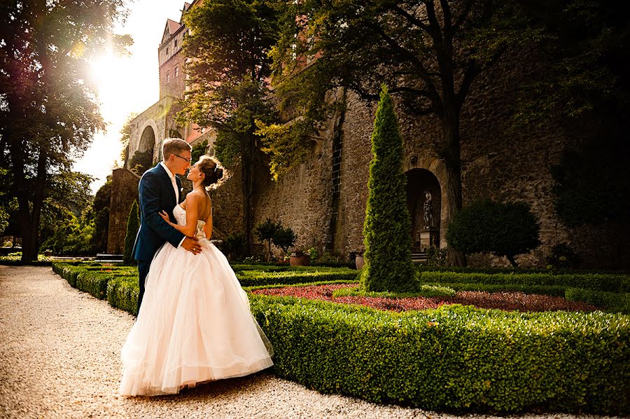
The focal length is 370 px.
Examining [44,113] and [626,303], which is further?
[44,113]

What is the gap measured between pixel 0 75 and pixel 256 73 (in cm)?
1095

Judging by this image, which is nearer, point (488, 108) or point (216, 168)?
point (216, 168)

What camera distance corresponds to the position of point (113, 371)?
328 centimetres

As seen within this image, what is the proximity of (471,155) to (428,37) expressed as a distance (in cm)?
425

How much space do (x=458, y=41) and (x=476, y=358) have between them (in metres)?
12.2

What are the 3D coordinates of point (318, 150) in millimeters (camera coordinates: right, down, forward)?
(156, -2920, 18438)

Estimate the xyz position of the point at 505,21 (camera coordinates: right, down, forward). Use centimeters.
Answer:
(404, -398, 790)

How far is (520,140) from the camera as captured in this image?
1047 cm

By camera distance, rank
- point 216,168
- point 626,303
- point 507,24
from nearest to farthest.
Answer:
point 216,168 → point 626,303 → point 507,24

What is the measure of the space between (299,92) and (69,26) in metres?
12.3

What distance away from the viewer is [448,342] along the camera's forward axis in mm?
2607

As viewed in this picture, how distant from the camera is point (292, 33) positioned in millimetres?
10617

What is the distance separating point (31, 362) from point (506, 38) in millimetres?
9147

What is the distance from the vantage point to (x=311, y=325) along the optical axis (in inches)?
124

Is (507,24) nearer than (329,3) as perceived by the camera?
Yes

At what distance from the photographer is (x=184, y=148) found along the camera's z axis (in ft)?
10.5

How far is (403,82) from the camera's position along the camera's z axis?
45.5 ft

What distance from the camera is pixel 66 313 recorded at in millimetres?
6043

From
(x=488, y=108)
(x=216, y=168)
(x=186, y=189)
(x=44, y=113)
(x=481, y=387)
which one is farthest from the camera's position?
(x=186, y=189)

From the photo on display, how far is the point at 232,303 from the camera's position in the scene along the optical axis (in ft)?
9.50

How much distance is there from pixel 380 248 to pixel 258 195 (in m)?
19.0

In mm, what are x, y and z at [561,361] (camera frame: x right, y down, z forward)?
(1658, 1026, 2516)
